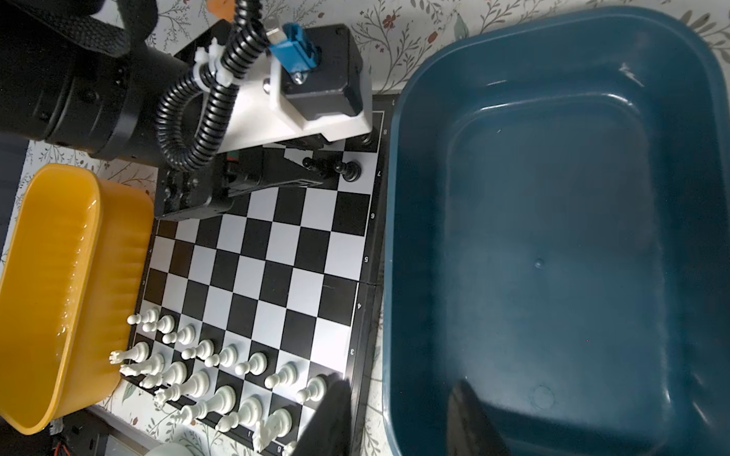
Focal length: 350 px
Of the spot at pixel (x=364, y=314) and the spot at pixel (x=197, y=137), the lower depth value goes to the spot at pixel (x=197, y=137).
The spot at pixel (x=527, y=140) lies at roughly 231 millimeters from the camera.
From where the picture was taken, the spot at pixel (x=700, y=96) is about 144 millimeters away.
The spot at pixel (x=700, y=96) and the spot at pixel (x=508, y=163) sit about 108 millimeters from each other.
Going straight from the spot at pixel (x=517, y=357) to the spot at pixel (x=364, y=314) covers 111 millimeters.
